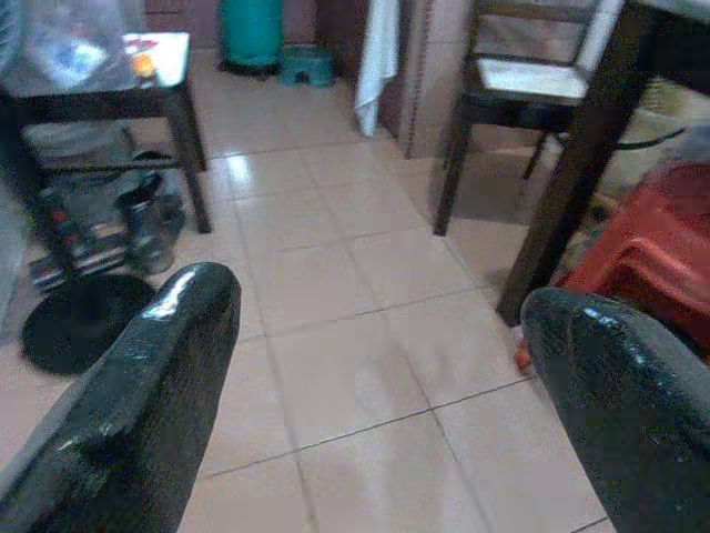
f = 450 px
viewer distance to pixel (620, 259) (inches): 28
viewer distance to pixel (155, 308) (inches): 3
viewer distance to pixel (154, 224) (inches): 41
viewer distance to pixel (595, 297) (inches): 4
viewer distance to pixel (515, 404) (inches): 36
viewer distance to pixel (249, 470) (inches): 31
